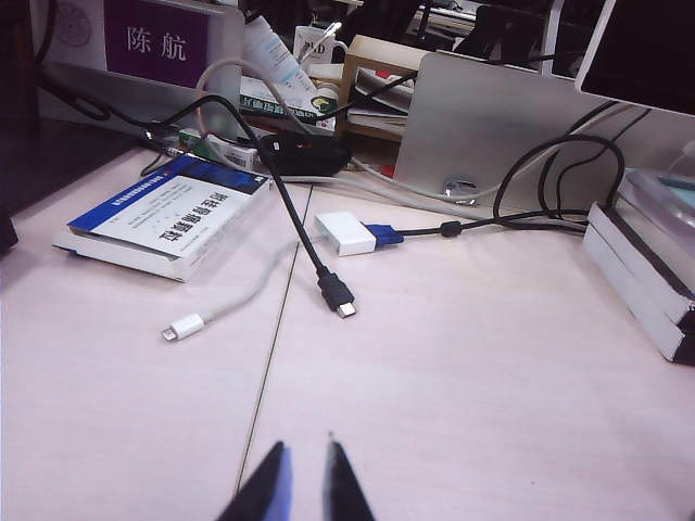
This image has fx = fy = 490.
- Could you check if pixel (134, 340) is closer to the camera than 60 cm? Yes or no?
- yes
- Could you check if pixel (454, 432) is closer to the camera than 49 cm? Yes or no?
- yes
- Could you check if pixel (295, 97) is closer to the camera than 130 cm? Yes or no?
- yes
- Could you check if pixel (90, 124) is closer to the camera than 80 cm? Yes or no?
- yes
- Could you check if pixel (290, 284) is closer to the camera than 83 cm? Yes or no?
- yes
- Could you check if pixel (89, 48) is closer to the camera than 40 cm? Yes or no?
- no
